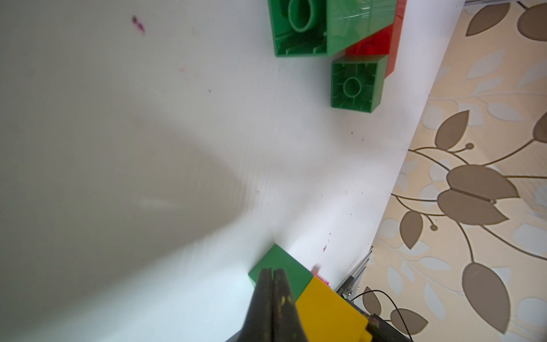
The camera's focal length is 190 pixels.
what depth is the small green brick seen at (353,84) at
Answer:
around 5.4 inches
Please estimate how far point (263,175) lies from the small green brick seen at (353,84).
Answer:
around 3.5 inches
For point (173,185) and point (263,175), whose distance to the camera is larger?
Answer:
point (263,175)
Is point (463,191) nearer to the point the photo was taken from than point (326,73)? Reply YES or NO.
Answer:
NO
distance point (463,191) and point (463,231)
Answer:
around 3.9 inches
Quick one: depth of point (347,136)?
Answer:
around 7.6 inches
